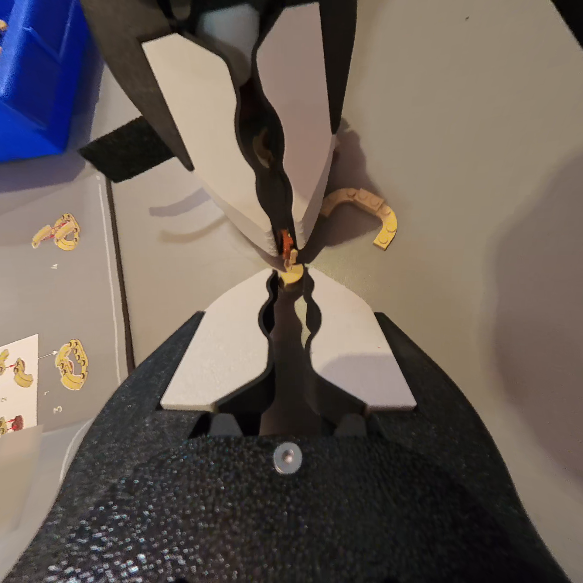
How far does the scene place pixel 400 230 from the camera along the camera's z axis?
0.144 metres

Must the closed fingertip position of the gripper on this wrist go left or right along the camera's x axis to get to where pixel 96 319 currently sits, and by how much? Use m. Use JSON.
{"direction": "left", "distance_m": 0.131}

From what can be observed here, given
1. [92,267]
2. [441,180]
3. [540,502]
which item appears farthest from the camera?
[92,267]

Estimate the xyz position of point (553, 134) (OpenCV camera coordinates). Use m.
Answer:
(0.148, -0.088, 0.138)

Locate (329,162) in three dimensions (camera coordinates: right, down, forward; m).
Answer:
(0.017, -0.059, 0.113)

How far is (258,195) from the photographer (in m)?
0.112

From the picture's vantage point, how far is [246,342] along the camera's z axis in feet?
0.265

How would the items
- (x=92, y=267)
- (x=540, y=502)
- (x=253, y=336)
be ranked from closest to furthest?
(x=253, y=336), (x=540, y=502), (x=92, y=267)

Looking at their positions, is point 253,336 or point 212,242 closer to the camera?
point 253,336

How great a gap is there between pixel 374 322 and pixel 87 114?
0.291 m

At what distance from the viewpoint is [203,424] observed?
0.061m

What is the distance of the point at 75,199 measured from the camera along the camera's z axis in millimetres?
191

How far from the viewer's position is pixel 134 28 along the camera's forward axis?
0.083 meters

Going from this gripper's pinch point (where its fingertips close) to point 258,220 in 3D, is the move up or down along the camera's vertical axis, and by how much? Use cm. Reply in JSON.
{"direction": "up", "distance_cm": 2.3}

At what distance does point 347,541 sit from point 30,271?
258 mm

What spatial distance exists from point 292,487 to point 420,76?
0.228 m

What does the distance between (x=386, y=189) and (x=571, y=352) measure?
4.87 inches

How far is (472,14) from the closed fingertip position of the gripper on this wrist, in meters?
0.212

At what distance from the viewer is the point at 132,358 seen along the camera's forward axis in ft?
0.524

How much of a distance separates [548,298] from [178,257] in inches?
8.40

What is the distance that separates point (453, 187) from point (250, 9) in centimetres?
13.0

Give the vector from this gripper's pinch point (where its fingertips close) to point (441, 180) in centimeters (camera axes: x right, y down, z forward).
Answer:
(9.0, -5.5, 0.2)

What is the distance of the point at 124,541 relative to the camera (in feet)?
0.128

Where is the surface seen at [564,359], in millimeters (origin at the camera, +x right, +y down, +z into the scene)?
(130, 33, 117)

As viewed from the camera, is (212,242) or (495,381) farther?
(212,242)

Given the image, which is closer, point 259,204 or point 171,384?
point 171,384

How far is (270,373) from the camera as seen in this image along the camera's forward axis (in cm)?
7.3
